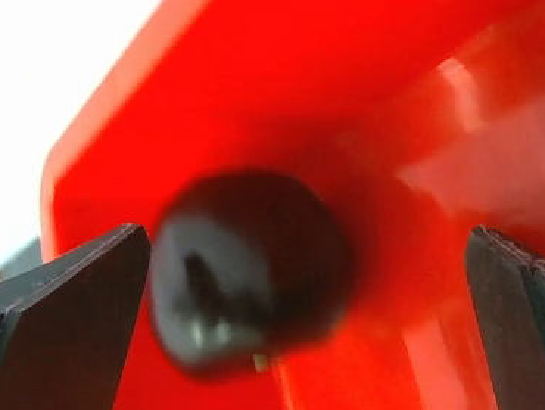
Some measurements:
Question: What depth would a depth sensor at the camera report for the dark round fruit at 248,266, in centimeters?
Answer: 15.4

Question: Find the depth of the point at 379,8. Use centimeters.
Answer: 12.2

Question: Give me the range from the camera to the point at 137,220. Use centimeters.
Answer: 20.1

Question: Calculate the distance from the point at 137,220 to the dark round fruit at 248,266. Use centimeters.
Answer: 6.2

Question: Does the point at 324,55 appear closer to the camera than the point at 164,145 in this picture?
Answer: Yes.

Question: At what distance from the camera does the point at 343,78 appear, in centimeters?
Answer: 14.9

